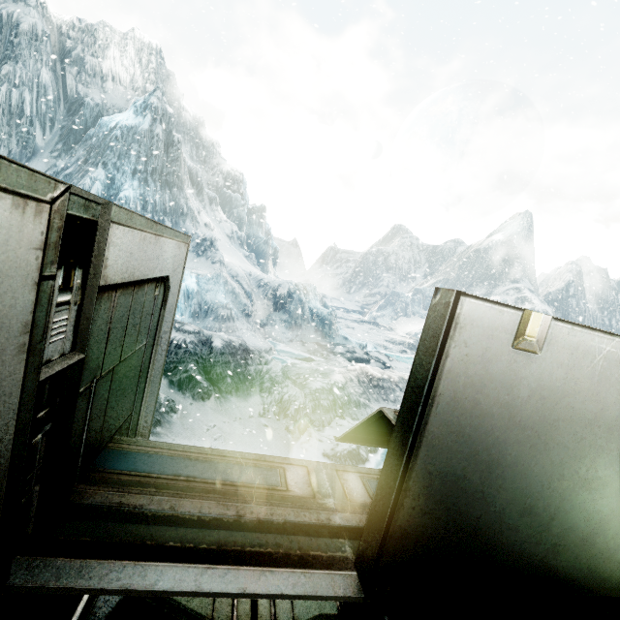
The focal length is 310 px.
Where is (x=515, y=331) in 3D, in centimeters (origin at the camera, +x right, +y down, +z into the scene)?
(82, 9, 124)

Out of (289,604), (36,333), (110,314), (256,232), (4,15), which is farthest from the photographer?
(256,232)

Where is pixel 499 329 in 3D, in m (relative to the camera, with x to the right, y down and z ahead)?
(0.75, 0.08, 1.22)

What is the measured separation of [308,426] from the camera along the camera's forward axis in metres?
12.6

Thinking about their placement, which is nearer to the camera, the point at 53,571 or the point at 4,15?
the point at 53,571

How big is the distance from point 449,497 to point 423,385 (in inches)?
20.1

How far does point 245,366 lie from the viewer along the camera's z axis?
1340 cm

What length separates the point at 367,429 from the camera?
12.0ft

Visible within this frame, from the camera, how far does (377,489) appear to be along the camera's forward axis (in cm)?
139

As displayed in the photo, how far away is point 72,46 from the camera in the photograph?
31.6 meters

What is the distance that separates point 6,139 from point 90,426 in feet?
120

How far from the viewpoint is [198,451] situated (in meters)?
1.96

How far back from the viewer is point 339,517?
1702 mm

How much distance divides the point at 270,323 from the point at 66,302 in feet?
88.2

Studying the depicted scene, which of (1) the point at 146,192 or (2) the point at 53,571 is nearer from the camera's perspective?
(2) the point at 53,571

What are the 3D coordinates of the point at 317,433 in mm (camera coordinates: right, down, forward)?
(289, 4921, 12352)

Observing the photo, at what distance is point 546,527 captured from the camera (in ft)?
4.67

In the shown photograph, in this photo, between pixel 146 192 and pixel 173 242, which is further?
pixel 146 192

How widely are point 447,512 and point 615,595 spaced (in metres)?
1.17

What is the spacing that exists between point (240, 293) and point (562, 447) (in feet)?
79.7

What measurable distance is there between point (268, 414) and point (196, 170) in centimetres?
3459

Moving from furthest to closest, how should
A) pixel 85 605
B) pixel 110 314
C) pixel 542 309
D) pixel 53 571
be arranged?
pixel 542 309 > pixel 85 605 > pixel 110 314 > pixel 53 571

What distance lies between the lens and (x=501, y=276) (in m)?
66.9
